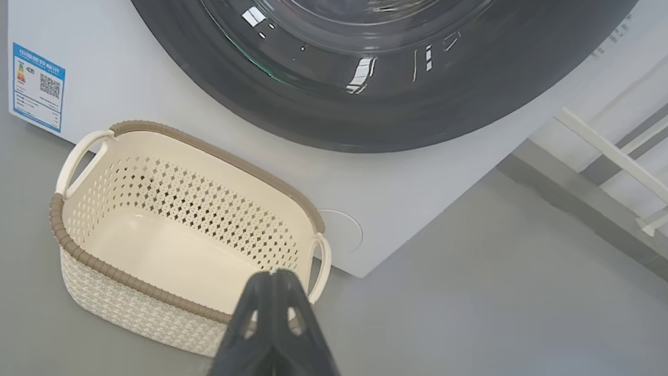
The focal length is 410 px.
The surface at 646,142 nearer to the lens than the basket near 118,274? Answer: no
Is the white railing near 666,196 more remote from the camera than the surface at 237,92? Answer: yes
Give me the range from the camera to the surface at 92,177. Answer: 39.8 cm.
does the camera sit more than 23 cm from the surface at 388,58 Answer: yes
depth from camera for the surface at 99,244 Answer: About 45.0 cm from the camera.
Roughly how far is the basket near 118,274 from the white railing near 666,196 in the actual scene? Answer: Just about 162.5 cm.
